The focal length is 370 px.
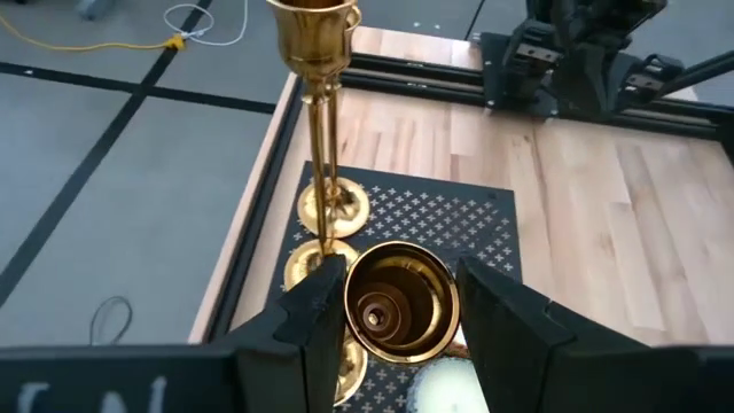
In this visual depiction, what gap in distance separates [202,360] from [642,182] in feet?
2.32

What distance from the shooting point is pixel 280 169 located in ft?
1.75

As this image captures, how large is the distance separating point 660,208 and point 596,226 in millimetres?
119

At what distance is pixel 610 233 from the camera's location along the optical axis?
0.53 meters

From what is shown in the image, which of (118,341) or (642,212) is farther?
(118,341)

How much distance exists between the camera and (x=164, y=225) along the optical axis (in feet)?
4.64

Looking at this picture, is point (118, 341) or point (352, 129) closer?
point (352, 129)

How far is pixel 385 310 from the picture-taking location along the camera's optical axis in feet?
0.37

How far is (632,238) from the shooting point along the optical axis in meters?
0.52

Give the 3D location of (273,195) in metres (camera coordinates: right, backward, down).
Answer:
(-0.133, -0.513, -0.020)

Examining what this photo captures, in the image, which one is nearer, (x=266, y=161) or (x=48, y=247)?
(x=266, y=161)

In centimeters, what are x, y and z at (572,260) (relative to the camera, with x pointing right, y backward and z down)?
(27.3, -49.8, 6.8)

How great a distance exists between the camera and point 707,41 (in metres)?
2.33

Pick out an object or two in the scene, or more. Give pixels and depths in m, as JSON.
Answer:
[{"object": "gold candlestick", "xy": [401, 304], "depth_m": 0.113}]

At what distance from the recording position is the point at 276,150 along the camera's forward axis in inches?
21.48

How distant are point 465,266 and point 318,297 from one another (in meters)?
0.04

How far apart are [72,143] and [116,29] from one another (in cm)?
85.1

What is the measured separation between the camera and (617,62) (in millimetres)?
382
